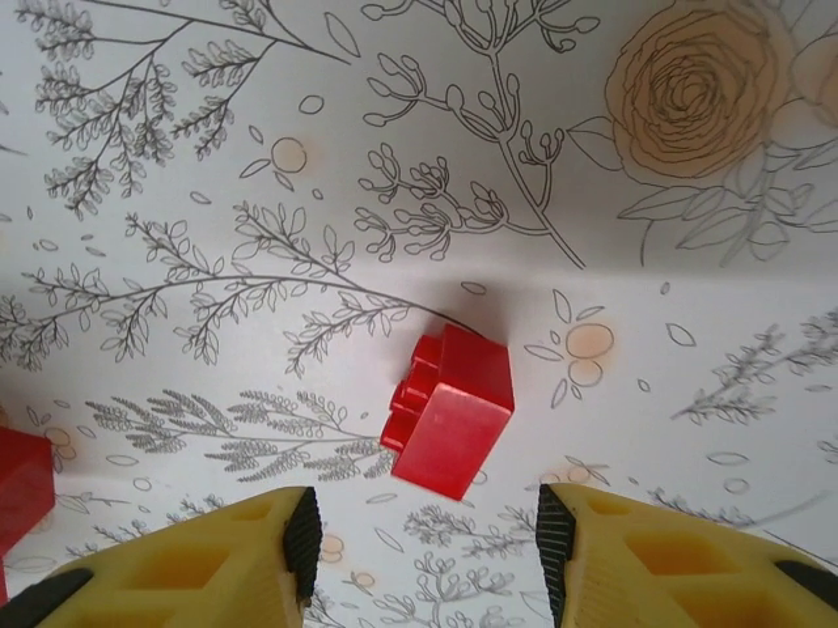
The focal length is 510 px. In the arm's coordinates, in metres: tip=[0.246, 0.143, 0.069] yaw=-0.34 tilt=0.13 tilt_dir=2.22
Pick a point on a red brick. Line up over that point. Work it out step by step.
Red brick: at (452, 412)
Where the gripper would land: (439, 424)
Gap right in the image: about 0.003 m
Gap up in the image: about 0.003 m
Image right, in the arm's axes = (cos(yaw), sin(yaw)) = (cos(-0.34), sin(-0.34)) = (0.943, -0.333)
Image up, in the arm's axes = (-sin(yaw), cos(yaw)) = (0.333, 0.943)
Move = gap right * image right + gap up * image up = 0.003 * (0.943, -0.333) + 0.003 * (0.333, 0.943) = (0.004, 0.002) m
Target = tip + move = (0.246, 0.143) + (0.004, 0.002) = (0.250, 0.145) m
Length of the move = sqrt(0.004^2 + 0.002^2) = 0.004 m
Lined up before moving (within 0.02 m)? 0.004 < 0.02, so yes
